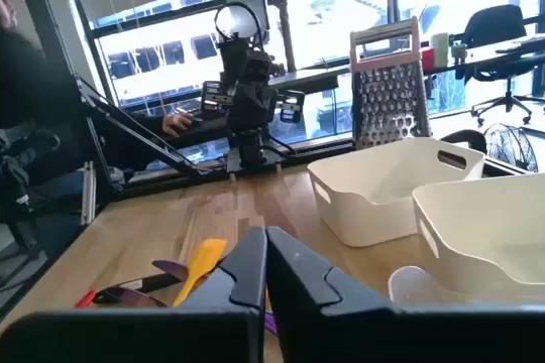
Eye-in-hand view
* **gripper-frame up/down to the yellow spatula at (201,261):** 179 mm down
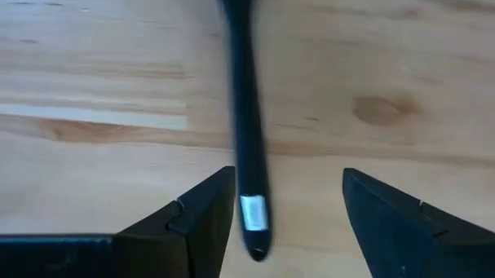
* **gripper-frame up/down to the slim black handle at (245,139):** 1 mm up
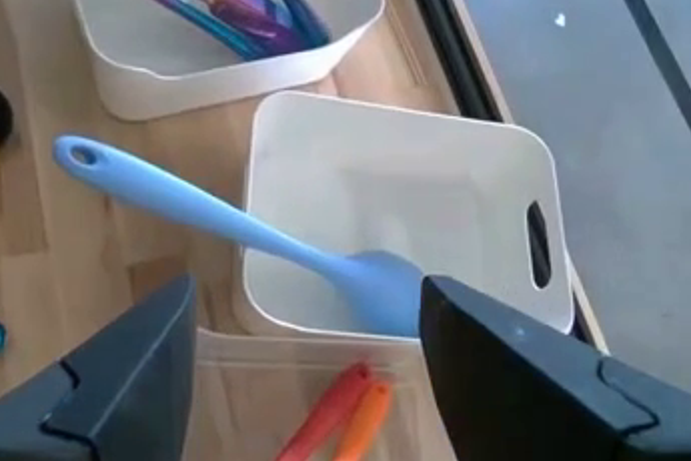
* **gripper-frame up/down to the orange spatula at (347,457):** 208 mm down
